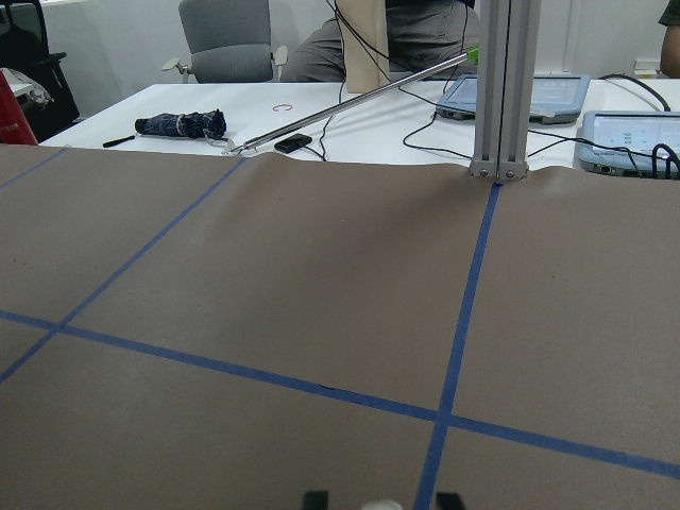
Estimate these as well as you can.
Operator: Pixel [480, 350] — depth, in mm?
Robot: 418 mm
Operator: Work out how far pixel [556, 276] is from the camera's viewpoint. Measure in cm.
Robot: 47.9 cm
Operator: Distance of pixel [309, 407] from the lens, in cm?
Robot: 39.4 cm
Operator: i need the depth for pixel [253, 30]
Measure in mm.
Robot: 2378 mm
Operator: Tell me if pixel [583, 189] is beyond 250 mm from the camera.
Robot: yes
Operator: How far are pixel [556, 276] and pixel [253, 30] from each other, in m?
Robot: 2.287 m
